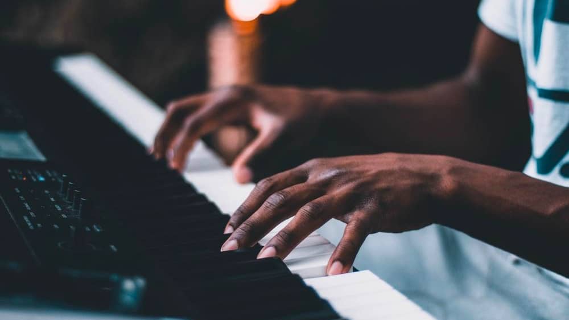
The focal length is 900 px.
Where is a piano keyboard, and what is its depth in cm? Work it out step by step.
Location: (217, 173)
Opposite edges: (64, 57), (428, 319)
Size in pixels = sqrt((428 - 64)^2 + (319 - 57)^2) = 448 px
True size ≈ 38.0 cm
Distance = focal length * true size / size in pixels = 900 * 38.0 / 448 = 76.3 cm
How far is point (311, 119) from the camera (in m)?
0.867
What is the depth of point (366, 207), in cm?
63.1
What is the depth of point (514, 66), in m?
0.933
